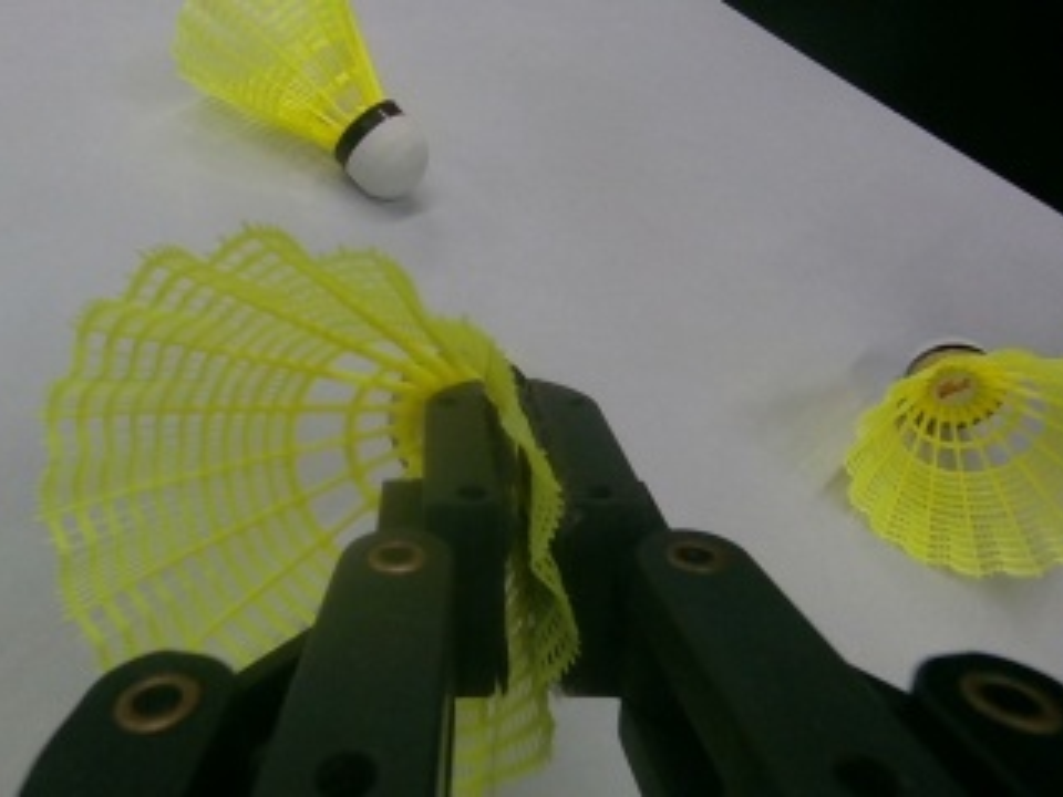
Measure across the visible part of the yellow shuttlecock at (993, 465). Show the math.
Real size ≈ 6.0 cm
Edges: (993, 353), (993, 572)
Apparent size = 572 − 353 = 219 px
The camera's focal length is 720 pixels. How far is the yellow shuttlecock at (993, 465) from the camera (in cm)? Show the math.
Depth = focal length × real size / apparent size = 720 × 6.0 / 219 = 19.7 cm
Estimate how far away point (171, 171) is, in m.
0.223
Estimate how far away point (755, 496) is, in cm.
20.2
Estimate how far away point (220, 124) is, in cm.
24.5
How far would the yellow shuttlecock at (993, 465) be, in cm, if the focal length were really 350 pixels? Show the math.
Depth = focal length × real size / apparent size = 350 × 6.0 / 219 = 9.6 cm
